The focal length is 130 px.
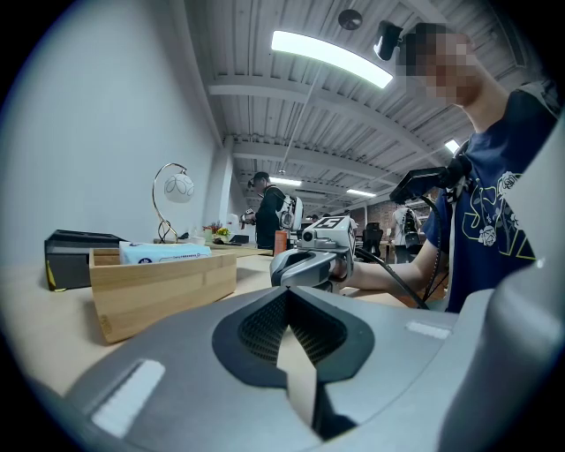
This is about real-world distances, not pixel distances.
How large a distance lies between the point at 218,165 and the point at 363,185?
4.55 m

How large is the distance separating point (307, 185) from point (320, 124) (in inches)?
91.55

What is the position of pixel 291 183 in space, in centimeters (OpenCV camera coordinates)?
(24.9, -124.7, 395.0)

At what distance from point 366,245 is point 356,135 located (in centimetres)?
241.8

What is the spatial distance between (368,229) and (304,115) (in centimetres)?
265.2

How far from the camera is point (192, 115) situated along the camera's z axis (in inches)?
48.93

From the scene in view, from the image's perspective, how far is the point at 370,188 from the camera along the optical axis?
4.33 m

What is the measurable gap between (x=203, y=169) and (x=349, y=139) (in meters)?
3.02

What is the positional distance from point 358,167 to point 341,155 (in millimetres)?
623

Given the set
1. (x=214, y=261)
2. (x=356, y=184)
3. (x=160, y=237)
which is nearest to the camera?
(x=214, y=261)

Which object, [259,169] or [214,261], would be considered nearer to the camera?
[214,261]

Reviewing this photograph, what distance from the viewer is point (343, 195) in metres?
4.63

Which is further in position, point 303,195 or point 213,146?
point 303,195

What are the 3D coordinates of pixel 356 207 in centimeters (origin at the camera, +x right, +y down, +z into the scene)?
(279.2, -65.3, 473.1)

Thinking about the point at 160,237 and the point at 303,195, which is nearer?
the point at 160,237

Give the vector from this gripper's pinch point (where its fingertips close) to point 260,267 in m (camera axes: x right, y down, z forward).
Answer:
(-0.094, 0.114, 0.376)

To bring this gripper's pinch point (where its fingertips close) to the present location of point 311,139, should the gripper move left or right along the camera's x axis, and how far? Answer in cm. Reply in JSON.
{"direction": "right", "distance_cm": 61.5}

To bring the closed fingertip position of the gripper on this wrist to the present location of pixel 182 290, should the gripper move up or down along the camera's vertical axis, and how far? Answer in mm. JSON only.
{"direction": "down", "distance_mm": 37}

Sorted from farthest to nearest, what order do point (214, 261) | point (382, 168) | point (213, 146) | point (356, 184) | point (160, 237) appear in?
point (356, 184) → point (382, 168) → point (213, 146) → point (160, 237) → point (214, 261)

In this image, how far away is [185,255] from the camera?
16.5 centimetres

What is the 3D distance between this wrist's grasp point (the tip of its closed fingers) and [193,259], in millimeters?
147

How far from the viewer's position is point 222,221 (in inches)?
103.55

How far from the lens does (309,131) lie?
2.43 meters

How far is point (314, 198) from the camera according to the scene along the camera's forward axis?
469.3 centimetres

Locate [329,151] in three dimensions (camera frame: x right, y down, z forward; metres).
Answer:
(1.170, -1.846, 3.037)

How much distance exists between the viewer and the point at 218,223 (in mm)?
1895

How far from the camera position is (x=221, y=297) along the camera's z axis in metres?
0.21
